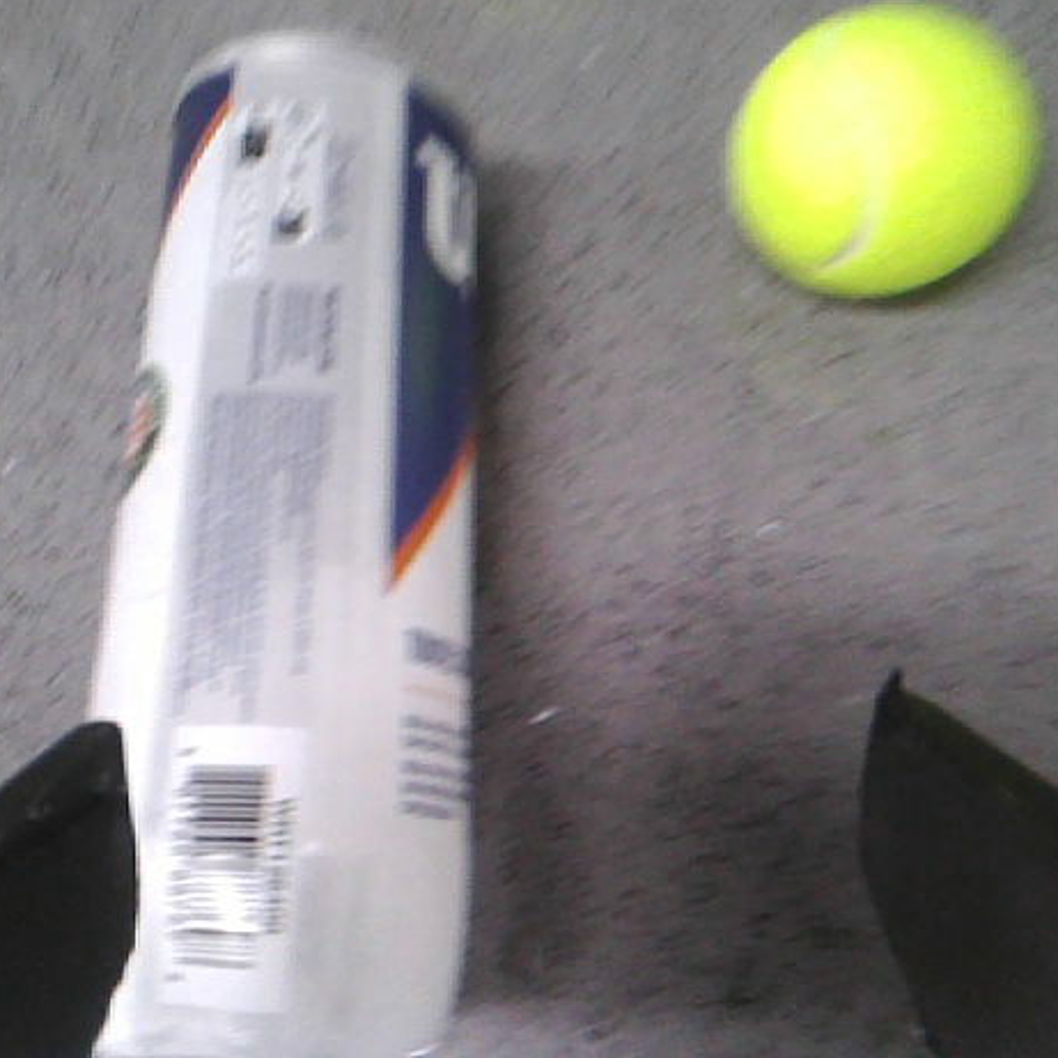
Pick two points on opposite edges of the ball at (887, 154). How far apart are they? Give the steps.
Real size ≈ 6.6 cm
Edge pixels: (783, 49), (984, 251)
Size in pixels = sqrt((984 - 783)^2 + (251 - 49)^2) = 285 px
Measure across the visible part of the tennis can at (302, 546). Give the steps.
Real size ≈ 7.3 cm
Edge pixels: (113, 543), (473, 549)
Size in pixels = sqrt((473 - 113)^2 + (549 - 543)^2) = 360 px
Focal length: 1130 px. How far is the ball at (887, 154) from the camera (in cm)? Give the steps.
Distance from the camera = focal length * real size / size in pixels = 1130 * 6.6 / 285 = 26.2 cm
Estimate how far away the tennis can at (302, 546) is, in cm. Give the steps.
Distance from the camera = focal length * real size / size in pixels = 1130 * 7.3 / 360 = 22.9 cm
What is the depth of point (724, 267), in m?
0.31
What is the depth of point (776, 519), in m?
0.28
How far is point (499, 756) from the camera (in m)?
0.26
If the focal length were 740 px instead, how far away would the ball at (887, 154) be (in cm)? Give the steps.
Distance from the camera = focal length * real size / size in pixels = 740 * 6.6 / 285 = 17.1 cm
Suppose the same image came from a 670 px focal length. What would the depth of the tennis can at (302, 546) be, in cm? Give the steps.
Distance from the camera = focal length * real size / size in pixels = 670 * 7.3 / 360 = 13.6 cm
